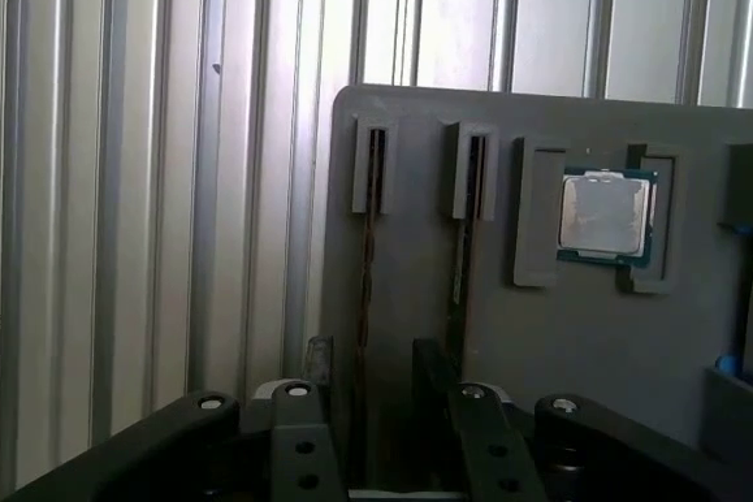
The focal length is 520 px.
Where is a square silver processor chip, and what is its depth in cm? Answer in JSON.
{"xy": [606, 203], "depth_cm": 19.6}
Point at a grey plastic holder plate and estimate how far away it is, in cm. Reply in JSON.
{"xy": [610, 333], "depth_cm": 20.7}
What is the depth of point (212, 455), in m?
0.100
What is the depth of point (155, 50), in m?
0.207
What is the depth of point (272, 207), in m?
0.210
